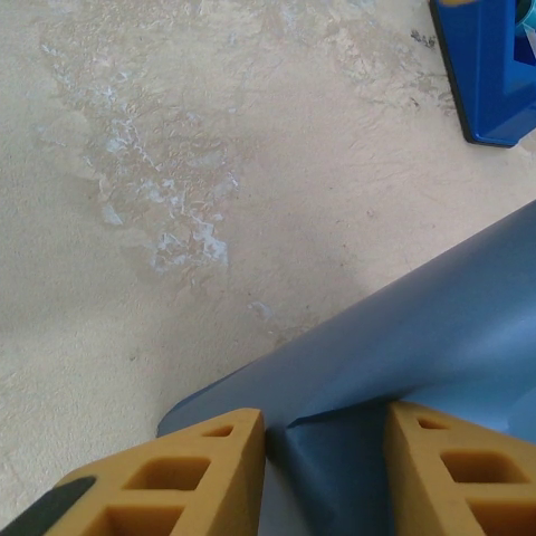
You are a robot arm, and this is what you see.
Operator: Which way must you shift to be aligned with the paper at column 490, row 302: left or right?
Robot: Right
